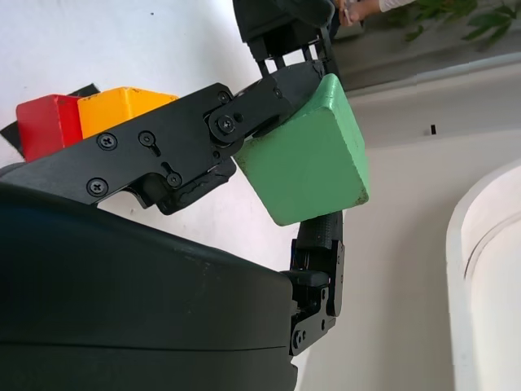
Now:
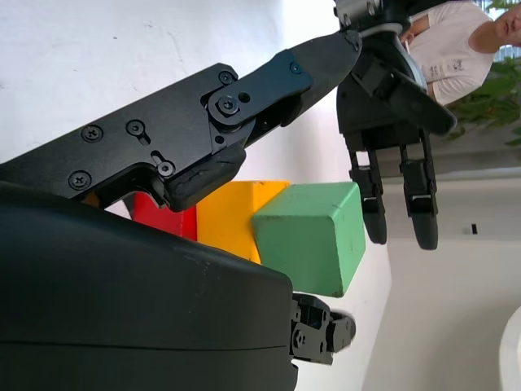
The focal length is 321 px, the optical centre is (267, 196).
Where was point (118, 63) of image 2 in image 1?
out of view
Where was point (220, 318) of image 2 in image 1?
on the gripper
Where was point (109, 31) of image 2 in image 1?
out of view
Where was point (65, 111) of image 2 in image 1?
out of view
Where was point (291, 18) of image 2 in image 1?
out of view
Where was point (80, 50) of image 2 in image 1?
out of view
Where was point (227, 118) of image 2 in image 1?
moved
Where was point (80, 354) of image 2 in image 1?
on the gripper
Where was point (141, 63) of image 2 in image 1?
out of view
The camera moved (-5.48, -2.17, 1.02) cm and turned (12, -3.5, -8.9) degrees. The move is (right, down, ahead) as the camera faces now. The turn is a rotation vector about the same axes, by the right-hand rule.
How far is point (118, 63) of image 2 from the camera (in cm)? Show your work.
In image 1: out of view, so can't triangulate
Depth by eye ≈ 21.2 cm
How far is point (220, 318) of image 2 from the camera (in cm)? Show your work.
In image 1: it moves with the camera, so can't triangulate
Depth by eye ≈ 7.2 cm
